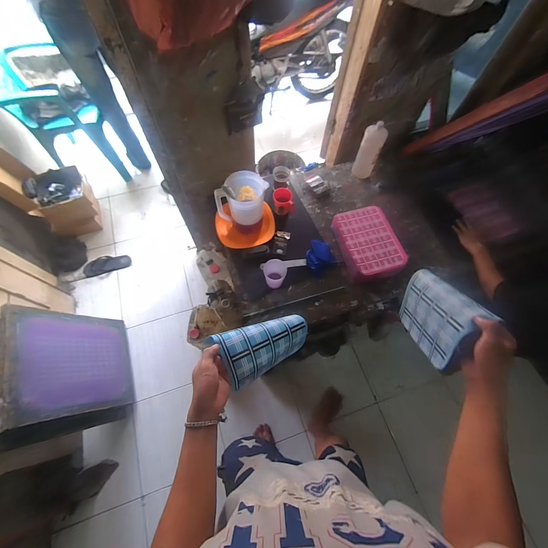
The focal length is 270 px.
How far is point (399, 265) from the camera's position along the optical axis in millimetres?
992

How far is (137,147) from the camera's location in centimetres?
210.4

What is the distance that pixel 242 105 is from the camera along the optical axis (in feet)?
2.919

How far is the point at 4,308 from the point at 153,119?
0.971 meters

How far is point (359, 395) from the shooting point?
150.9 cm

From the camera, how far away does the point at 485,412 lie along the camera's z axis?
0.415 metres

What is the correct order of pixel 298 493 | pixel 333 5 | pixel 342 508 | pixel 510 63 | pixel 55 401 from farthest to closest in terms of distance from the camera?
pixel 333 5
pixel 510 63
pixel 55 401
pixel 298 493
pixel 342 508

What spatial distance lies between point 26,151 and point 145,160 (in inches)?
29.98

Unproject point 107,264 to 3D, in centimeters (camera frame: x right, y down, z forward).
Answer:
(-112.7, -6.6, 179.5)

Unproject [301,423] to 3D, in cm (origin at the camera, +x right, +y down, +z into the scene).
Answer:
(14.6, 79.0, 140.7)

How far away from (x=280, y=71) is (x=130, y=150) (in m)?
1.455

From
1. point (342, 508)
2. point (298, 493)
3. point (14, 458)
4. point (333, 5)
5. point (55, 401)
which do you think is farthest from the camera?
point (333, 5)

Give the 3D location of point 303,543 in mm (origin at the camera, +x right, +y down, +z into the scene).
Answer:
(26, 235, 231)

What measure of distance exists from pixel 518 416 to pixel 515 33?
7.083 feet

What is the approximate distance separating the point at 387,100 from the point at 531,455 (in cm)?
225.2

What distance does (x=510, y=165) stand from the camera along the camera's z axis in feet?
4.790

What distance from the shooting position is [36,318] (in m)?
1.142

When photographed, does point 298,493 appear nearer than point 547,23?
Yes

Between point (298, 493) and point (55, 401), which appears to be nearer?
point (298, 493)

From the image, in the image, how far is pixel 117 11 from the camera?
24.74 inches

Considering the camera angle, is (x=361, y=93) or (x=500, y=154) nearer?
(x=361, y=93)

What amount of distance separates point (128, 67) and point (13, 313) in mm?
1058

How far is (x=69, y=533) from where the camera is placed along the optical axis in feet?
4.160
